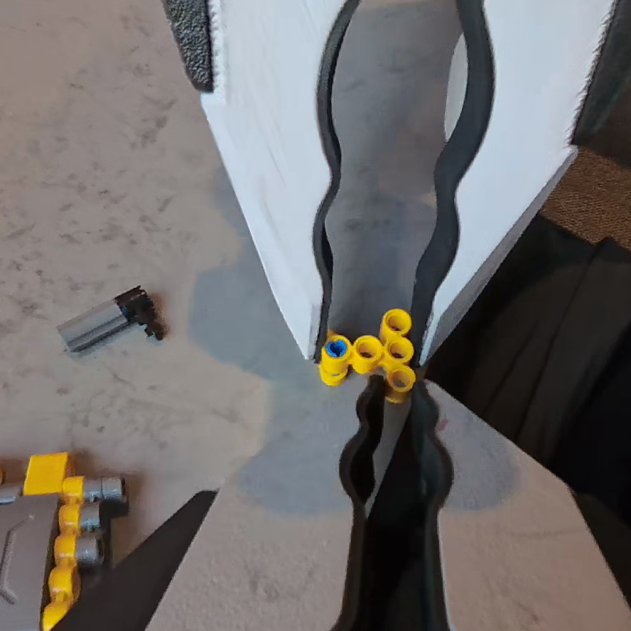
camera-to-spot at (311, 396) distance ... 0.157 m
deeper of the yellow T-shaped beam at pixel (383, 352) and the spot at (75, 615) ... the yellow T-shaped beam at pixel (383, 352)
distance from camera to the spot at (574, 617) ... 0.063 m
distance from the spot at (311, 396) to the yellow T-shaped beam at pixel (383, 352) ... 0.024 m
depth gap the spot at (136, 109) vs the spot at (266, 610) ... 0.144 m
